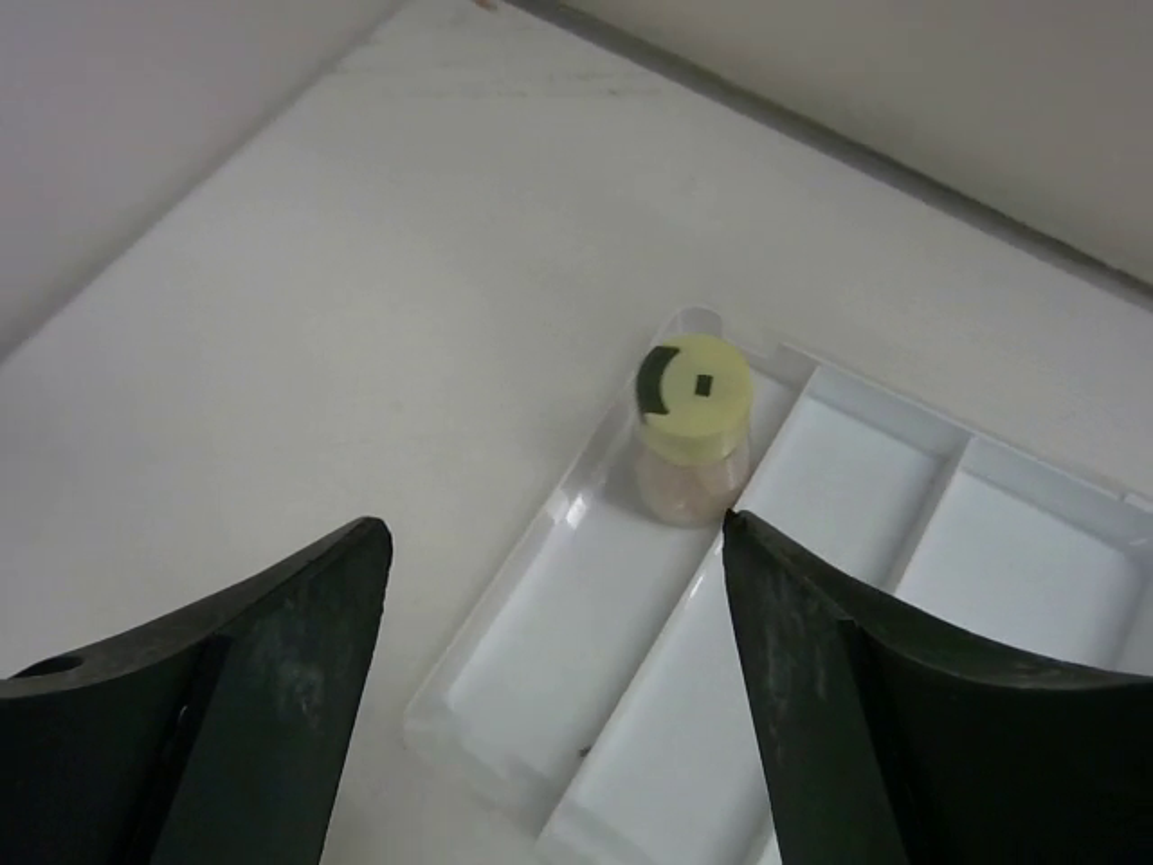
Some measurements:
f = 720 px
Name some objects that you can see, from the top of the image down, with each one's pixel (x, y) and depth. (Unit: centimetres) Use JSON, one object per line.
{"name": "jar with yellow lid", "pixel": [694, 391], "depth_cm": 27.8}
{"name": "white plastic tray", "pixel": [593, 694], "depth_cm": 34.3}

